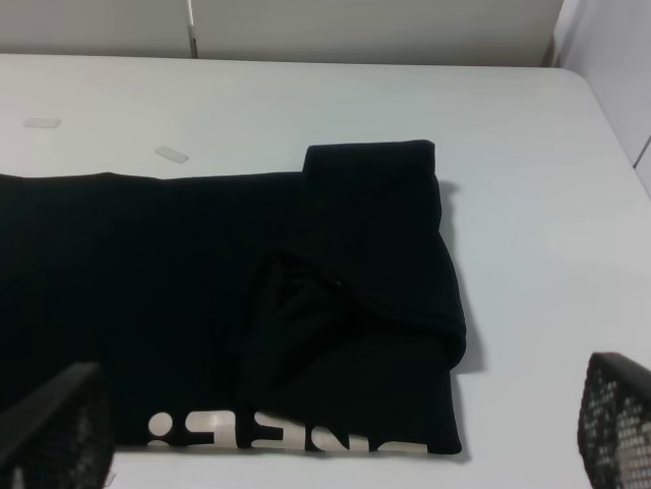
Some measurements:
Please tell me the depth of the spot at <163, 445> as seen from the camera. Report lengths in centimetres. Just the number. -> 38.6
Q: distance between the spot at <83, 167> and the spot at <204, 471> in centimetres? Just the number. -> 30.5
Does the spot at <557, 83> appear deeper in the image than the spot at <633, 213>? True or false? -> true
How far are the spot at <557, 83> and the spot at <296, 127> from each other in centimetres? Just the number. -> 29.8
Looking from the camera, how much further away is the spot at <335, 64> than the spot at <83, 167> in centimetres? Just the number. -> 13.9
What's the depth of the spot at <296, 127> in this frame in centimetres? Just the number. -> 60.8
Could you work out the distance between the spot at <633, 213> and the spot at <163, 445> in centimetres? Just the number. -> 43.0
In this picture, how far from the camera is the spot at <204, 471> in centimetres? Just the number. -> 37.7
